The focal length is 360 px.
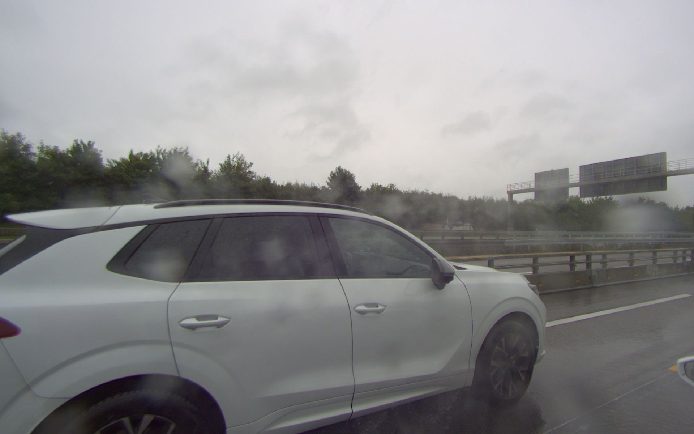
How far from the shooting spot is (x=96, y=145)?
3139 cm

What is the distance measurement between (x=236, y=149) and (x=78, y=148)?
45.3 ft

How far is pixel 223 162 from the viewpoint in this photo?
1471 inches

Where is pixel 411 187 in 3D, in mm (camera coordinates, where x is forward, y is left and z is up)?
(53940, -9436, 4641)

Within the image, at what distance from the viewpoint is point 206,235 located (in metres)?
2.01

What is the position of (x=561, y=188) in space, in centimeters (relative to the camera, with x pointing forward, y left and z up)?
(5001, -2976, 425)

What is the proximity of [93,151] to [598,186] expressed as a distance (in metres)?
56.9

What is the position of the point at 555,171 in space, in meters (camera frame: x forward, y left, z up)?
(51.13, -29.61, 6.68)

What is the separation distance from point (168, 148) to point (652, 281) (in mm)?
37465

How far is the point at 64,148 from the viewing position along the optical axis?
99.7 ft

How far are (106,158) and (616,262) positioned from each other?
38795 millimetres

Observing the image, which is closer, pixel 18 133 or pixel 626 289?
pixel 626 289

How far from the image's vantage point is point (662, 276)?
10.7 metres

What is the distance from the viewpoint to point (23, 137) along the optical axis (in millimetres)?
29381

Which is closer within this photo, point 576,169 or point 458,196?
point 576,169

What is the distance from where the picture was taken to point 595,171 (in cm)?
4660

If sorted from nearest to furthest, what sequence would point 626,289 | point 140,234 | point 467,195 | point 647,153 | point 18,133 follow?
point 140,234 < point 626,289 < point 18,133 < point 647,153 < point 467,195

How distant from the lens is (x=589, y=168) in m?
47.3

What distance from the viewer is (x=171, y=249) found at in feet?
6.17

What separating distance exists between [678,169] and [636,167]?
454cm

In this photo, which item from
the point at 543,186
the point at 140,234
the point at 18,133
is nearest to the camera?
the point at 140,234

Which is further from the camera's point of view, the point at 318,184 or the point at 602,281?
the point at 318,184

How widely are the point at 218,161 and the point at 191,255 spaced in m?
40.2
